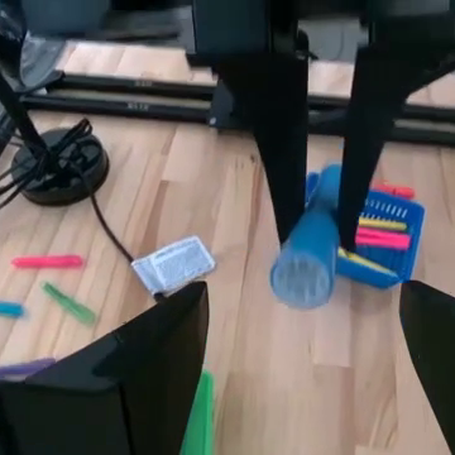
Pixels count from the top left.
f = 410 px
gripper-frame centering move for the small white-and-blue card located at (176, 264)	131 mm left; 159 mm down
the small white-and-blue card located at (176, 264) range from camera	513 mm
